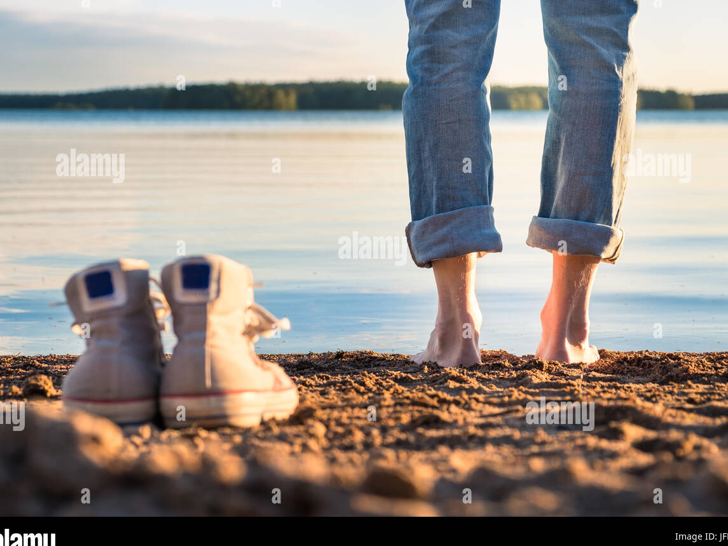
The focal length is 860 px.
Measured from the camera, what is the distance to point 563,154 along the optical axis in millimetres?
2083

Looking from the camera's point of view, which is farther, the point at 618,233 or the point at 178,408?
the point at 618,233

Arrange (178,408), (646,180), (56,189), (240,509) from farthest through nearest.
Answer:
(646,180) → (56,189) → (178,408) → (240,509)

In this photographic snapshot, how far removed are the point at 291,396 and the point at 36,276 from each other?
97.2 inches

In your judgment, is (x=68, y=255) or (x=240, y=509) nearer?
(x=240, y=509)

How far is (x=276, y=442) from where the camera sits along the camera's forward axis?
1331 mm

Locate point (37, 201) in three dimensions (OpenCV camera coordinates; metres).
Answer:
(-2.33, -0.51, 6.19)

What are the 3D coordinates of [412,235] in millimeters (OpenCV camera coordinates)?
(121, -93, 2130)

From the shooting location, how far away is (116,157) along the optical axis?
10.8 metres

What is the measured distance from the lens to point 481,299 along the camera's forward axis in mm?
3395

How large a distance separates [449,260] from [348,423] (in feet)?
2.28

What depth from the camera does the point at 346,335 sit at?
288 centimetres

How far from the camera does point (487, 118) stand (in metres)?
2.09

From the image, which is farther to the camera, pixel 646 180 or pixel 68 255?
pixel 646 180

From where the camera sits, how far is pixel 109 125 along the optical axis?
86.5 feet

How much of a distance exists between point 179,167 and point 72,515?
9028 mm

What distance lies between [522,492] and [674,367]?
122cm

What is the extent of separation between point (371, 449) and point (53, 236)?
12.3ft

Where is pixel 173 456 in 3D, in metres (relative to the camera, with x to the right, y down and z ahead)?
(-0.25, 0.24, 1.11)

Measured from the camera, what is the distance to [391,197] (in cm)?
660

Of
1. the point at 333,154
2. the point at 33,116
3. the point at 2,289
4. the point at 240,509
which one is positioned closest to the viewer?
the point at 240,509

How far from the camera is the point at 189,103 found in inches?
1607

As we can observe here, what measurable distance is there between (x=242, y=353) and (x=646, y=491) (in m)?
0.73
